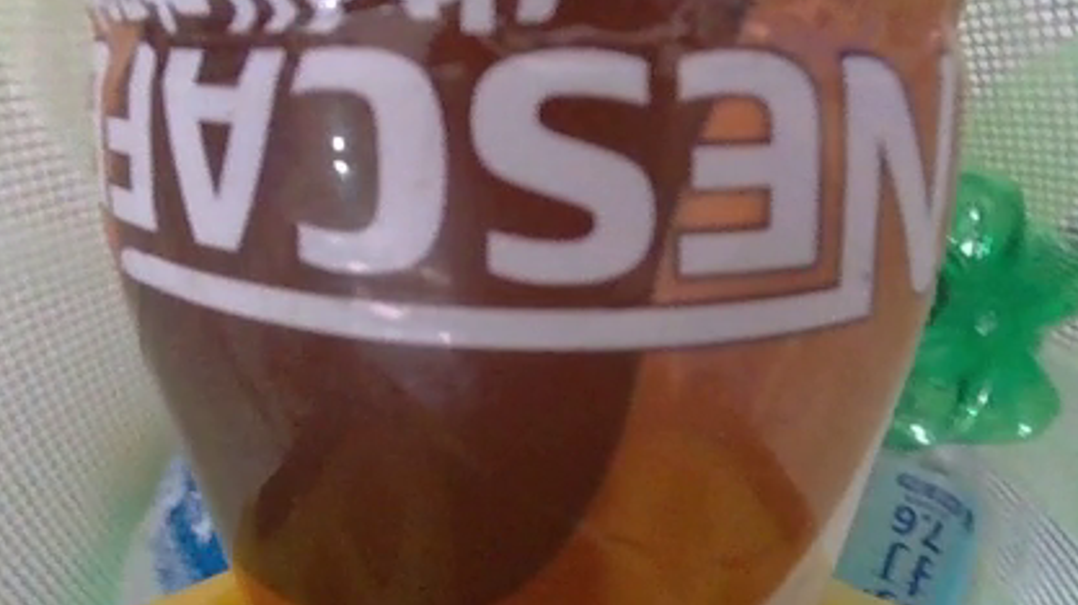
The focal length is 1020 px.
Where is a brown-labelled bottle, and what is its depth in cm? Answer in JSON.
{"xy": [523, 140], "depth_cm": 5.1}
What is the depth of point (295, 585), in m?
0.059
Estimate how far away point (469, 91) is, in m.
0.050
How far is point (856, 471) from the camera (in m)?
0.065
